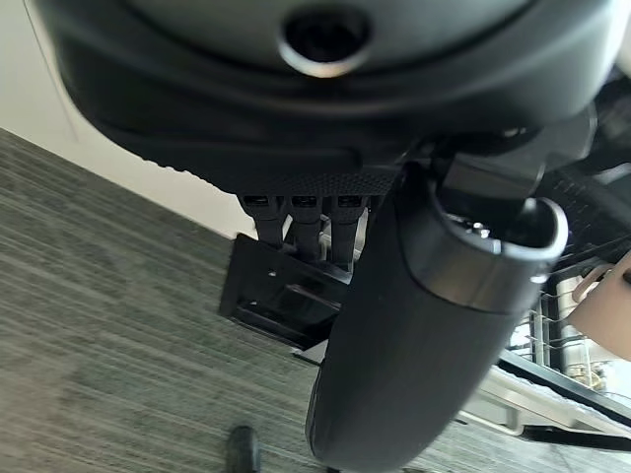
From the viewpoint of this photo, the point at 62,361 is 0.573 m away.
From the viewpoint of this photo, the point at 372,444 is 0.086 m away.
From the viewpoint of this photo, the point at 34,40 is 0.452 m away.
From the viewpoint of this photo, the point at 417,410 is 0.075 m away.
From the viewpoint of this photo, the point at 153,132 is 0.059 m away.
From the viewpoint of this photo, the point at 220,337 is 0.701 m away.
